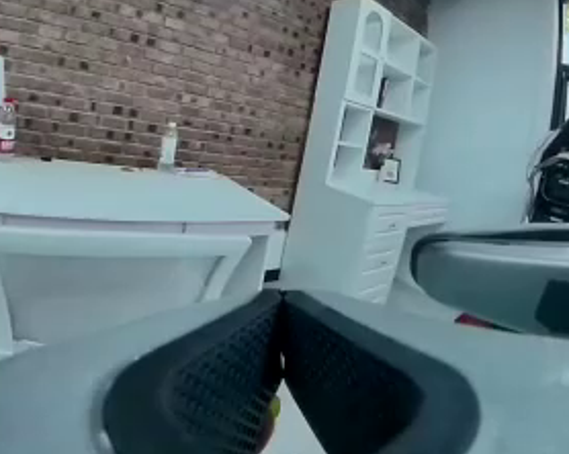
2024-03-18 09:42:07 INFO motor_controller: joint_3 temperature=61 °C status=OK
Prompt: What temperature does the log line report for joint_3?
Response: 61 °C

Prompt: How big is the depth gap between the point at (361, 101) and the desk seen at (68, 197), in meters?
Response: 0.91

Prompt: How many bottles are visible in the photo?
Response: There are two bottles visible.

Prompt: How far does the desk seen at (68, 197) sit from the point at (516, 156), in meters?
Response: 2.68

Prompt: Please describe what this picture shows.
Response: The picture shows a room with a brick-patterned wall, white furniture including a shelving unit with drawers, bottles on a white surface, and dark gripper fingers in the foreground holding or hovering over a partly hidden red and yellow-green object.

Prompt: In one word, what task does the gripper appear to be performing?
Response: Grasping

